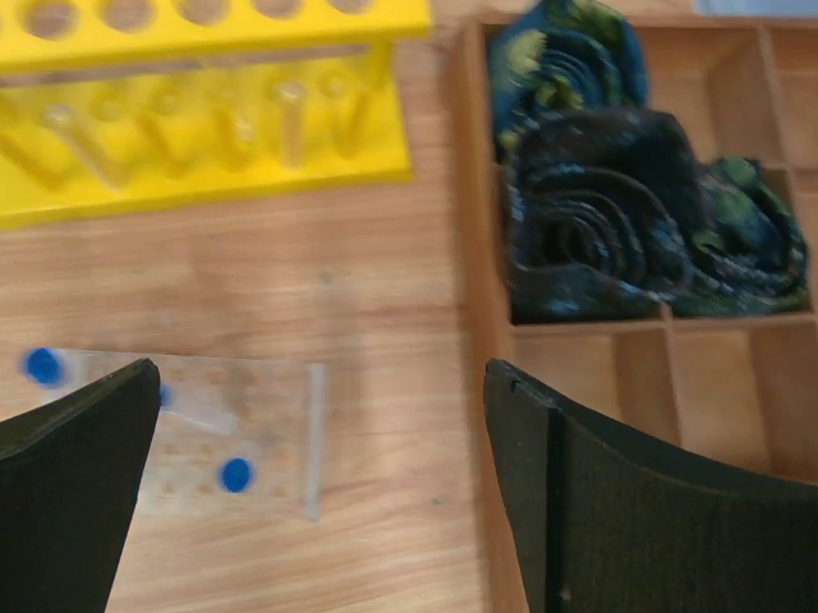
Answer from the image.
side offset from the gripper to the wooden compartment tray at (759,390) ... 24.8 cm to the right
forward gap from the jaw tips along the gripper's pointing direction to the wooden compartment tray ... 8.5 cm
